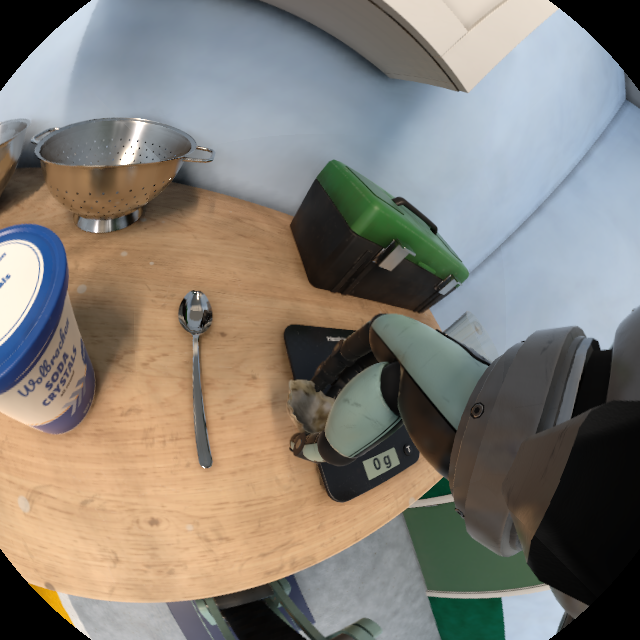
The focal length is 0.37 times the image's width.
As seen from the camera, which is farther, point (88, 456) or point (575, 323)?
point (575, 323)

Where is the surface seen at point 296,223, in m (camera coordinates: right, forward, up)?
(-0.048, 0.460, 0.199)

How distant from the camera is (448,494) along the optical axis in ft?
2.941

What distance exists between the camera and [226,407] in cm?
20.7

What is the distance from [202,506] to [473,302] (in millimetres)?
1228

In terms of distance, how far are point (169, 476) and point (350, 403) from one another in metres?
0.173

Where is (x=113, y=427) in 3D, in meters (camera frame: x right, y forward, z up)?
(-0.174, 0.131, -0.090)

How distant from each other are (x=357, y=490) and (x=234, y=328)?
9.02 inches

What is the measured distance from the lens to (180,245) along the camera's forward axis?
28.8 centimetres

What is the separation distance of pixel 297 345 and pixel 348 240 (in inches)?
6.56

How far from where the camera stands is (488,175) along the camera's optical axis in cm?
52.9

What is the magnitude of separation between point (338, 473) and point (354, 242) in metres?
0.297

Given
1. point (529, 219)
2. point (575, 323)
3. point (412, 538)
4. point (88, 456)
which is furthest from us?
point (412, 538)

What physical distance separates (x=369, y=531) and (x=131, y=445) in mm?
260

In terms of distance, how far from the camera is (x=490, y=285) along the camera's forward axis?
0.920 metres

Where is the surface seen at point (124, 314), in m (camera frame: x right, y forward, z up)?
(-0.206, 0.190, 0.006)

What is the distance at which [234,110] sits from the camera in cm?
29.0

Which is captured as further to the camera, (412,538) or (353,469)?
(412,538)

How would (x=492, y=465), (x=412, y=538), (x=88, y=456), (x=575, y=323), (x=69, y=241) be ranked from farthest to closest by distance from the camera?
(x=412, y=538), (x=575, y=323), (x=69, y=241), (x=88, y=456), (x=492, y=465)

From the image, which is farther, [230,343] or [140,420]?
[230,343]

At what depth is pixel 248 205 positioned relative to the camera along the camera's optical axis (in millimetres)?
454

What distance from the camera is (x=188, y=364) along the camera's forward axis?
209 mm

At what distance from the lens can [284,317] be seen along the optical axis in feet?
1.060
